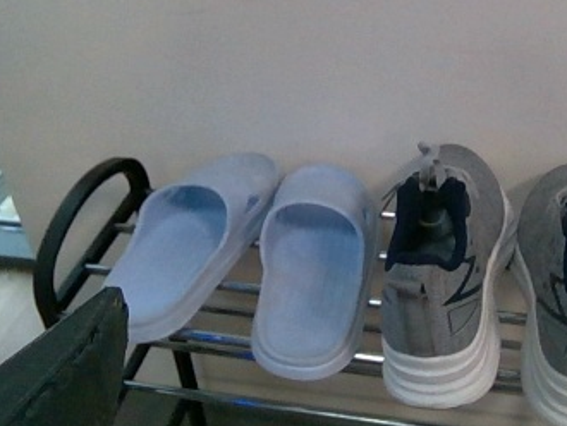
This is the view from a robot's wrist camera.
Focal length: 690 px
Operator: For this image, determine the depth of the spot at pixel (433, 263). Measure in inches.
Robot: 17.7 inches.
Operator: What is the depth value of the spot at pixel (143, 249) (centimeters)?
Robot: 56.9 centimeters.
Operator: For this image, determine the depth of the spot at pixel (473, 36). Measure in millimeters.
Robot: 556 millimeters.
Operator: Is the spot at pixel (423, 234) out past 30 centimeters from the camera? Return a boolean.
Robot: True
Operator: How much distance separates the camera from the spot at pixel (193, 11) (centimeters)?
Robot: 61.1 centimeters.
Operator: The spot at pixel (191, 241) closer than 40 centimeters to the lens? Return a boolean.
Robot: False
